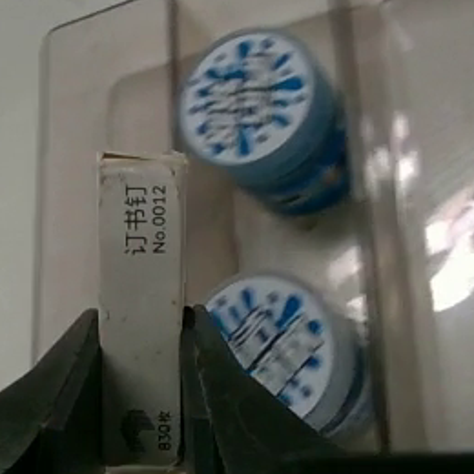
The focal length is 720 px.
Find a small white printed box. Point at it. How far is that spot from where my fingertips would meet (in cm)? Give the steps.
Where the fingertips would meet: at (147, 322), depth ~ 14.9 cm
Small white printed box: at (141, 234), depth ~ 12.1 cm
Ahead = object depth - fingertip depth = 12.1 - 14.9 = -2.8 cm
Right of the fingertips ~ 0.0 cm
Down from the fingertips ~ -1.8 cm
Straight-line distance = sqrt(ahead**2 + right**2 + down**2) = sqrt((-2.8)**2 + 0.0**2 + (-1.8)**2) = 3.3 cm
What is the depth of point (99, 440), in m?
0.12
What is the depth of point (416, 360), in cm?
30.5
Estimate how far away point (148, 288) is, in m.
0.12
